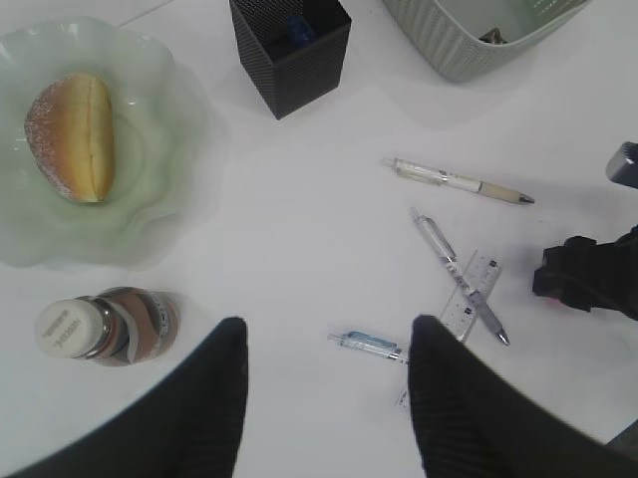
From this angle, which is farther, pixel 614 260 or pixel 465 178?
pixel 465 178

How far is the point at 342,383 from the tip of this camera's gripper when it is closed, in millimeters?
327

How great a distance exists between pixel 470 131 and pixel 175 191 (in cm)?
28.3

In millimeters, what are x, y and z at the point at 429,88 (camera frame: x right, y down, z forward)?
(108, -133, 487)

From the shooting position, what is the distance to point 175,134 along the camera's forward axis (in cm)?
44.2

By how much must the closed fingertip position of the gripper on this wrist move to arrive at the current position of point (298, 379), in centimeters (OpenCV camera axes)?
(-2.1, 10.5, 30.6)

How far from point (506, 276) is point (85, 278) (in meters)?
0.379

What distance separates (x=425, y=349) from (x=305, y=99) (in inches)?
15.32

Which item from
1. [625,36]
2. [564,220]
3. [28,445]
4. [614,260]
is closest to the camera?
[614,260]

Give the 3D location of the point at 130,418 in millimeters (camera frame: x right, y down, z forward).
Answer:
(-29, 30, 76)

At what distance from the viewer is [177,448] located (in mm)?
69

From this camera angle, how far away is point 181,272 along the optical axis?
44.0cm

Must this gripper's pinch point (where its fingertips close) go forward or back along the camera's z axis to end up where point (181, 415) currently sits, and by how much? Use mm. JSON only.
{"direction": "back", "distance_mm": 44}

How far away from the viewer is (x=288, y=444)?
0.417 metres

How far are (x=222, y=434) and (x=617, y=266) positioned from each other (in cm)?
33.8

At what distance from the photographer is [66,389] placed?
0.416 m

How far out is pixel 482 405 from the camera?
8.0cm

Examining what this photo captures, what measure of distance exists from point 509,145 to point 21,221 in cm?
45.0

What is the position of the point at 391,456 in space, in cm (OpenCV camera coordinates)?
(6.0, 19.9, 41.9)

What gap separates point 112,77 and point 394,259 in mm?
305

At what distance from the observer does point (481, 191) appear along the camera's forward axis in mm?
463

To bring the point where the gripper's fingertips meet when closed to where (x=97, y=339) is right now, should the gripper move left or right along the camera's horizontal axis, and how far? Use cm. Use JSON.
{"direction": "left", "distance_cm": 12.8}

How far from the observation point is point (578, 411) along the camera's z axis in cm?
43.5

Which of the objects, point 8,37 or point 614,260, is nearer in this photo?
point 614,260

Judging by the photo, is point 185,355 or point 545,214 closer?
point 185,355

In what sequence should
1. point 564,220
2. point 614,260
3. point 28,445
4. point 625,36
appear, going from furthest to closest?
point 625,36 → point 564,220 → point 28,445 → point 614,260

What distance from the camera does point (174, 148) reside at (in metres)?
0.444
